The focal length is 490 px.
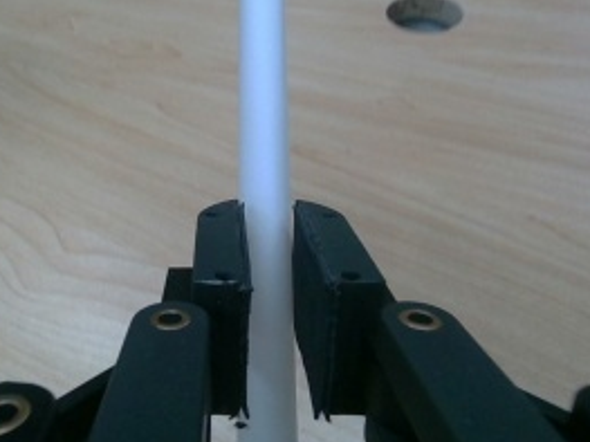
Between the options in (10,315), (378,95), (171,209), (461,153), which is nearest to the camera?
(10,315)

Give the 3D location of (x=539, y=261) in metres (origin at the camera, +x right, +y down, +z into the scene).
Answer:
(0.101, 0.017, 0.220)

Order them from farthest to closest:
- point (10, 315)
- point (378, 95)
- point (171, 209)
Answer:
point (378, 95) > point (171, 209) > point (10, 315)

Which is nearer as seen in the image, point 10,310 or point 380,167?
point 10,310

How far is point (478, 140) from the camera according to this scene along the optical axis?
0.264m

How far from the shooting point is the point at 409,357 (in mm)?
65

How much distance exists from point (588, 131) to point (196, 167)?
0.200 metres

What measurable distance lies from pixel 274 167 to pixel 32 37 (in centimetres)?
33.6

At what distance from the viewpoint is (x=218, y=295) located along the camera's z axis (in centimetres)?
7.2

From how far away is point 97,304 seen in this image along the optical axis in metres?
0.206

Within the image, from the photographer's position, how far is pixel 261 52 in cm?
10.1

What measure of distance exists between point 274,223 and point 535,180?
0.192m

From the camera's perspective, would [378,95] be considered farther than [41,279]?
Yes

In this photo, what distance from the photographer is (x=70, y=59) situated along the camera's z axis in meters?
0.319

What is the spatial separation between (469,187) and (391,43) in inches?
4.85

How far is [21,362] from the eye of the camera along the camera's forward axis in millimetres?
189

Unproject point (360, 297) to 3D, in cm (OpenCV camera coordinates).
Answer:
(1.0, 1.2, 7.7)

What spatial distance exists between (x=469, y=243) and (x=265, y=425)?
0.163 m

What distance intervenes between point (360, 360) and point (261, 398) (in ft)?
0.065

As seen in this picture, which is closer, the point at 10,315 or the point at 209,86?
the point at 10,315

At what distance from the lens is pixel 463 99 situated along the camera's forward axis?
0.283m

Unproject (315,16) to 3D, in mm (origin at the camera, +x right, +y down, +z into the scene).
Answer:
(13, -142, 341)

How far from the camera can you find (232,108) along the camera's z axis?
0.283 metres
